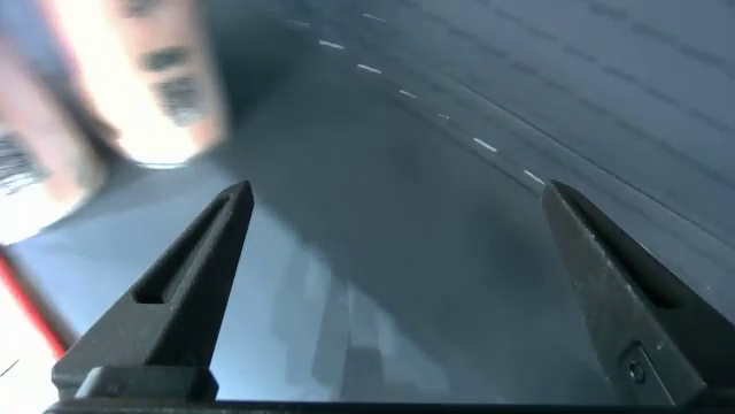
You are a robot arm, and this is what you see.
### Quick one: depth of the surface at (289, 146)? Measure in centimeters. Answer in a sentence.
The range from the camera to the surface at (289, 146) is 31 centimeters.

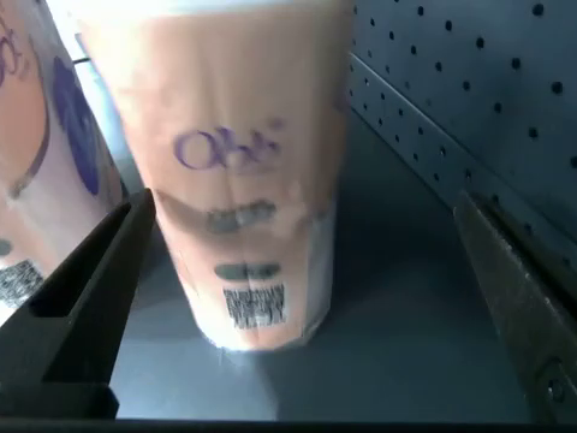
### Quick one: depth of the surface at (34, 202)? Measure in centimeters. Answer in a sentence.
The range from the camera to the surface at (34, 202) is 17 centimeters.

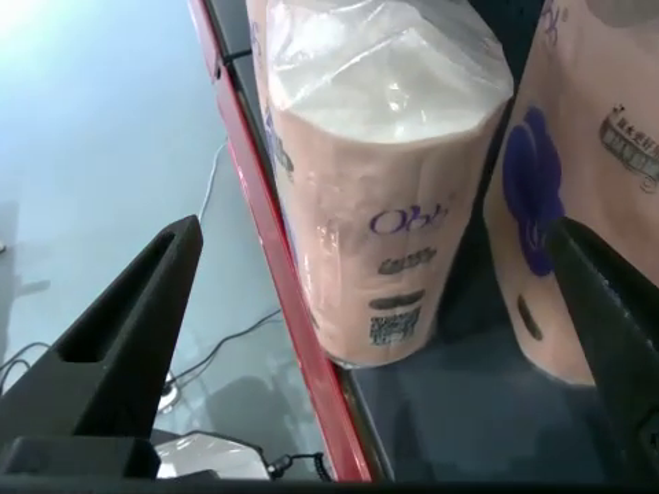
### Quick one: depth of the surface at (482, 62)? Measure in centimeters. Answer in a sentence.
The range from the camera to the surface at (482, 62) is 13 centimeters.

